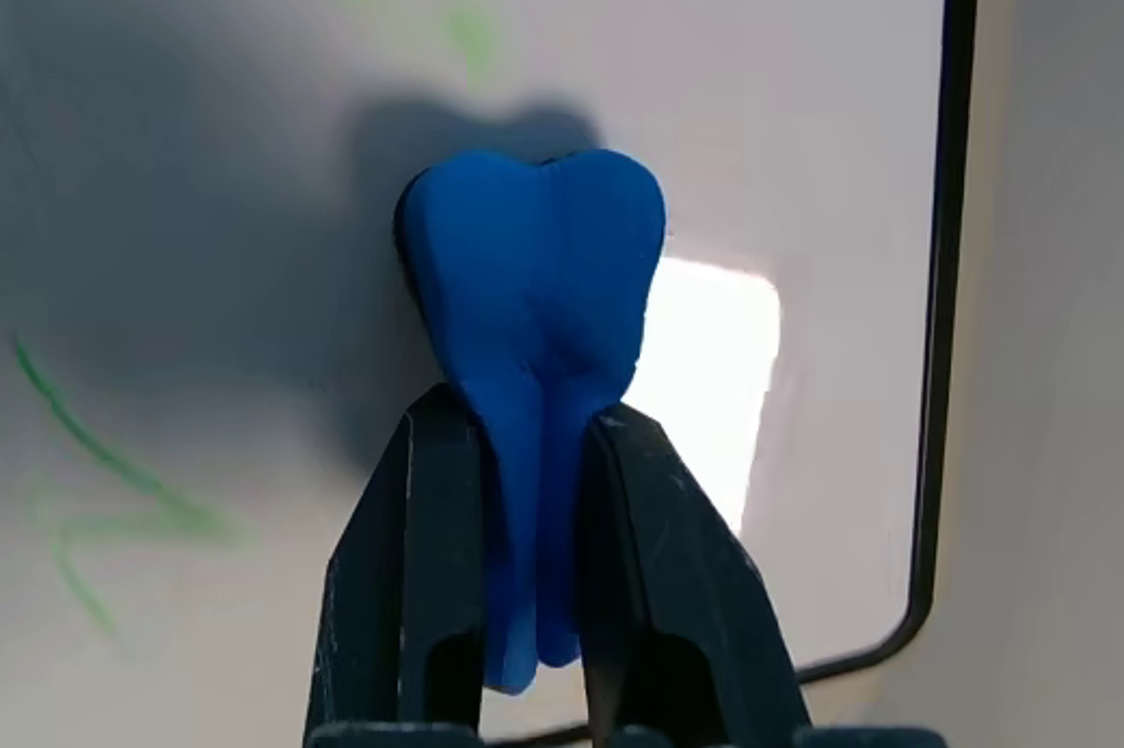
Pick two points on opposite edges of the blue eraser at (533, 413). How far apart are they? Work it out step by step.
True size ≈ 6.8 cm
Endpoints: (529, 164), (538, 665)
Size in the image = √((538 − 529)² + (665 − 164)²) = 501 px
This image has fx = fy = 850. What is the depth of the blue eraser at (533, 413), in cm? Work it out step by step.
Depth = focal length × true size ÷ size in the image = 850 × 6.8 ÷ 501 = 11.5 cm
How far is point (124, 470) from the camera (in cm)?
13.5
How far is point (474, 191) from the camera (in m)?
0.108
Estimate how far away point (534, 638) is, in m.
0.116
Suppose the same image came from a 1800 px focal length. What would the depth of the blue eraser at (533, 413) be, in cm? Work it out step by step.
Depth = focal length × true size ÷ size in the image = 1800 × 6.8 ÷ 501 = 24.4 cm
